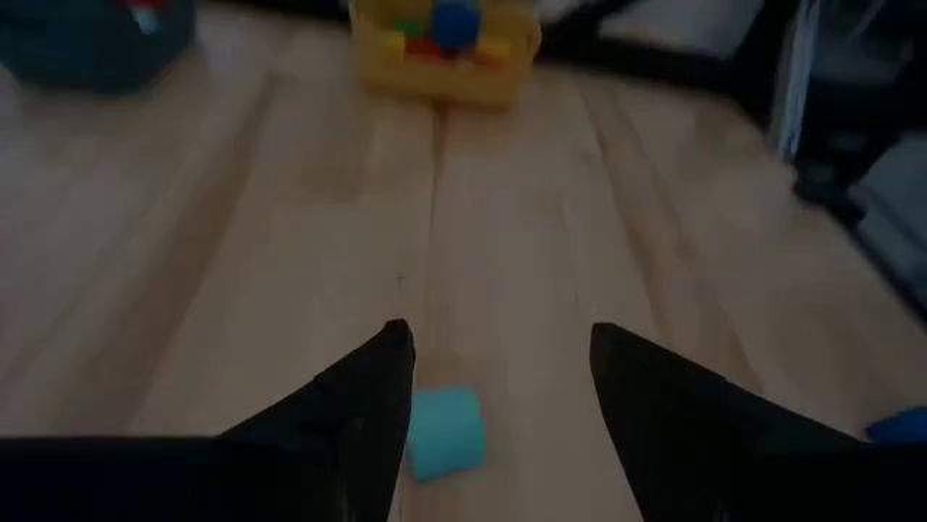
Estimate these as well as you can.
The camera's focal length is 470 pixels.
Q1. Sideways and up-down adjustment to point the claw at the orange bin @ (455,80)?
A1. Left by 0.021 meters; up by 0.067 meters

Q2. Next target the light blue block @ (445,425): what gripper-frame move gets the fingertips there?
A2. Left by 0.019 meters; down by 0.067 meters; forward by 0.055 meters

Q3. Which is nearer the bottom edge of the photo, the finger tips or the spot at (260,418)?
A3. The spot at (260,418)

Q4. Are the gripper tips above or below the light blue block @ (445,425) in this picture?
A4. Above

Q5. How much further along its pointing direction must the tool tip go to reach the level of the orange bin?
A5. 0.306 meters

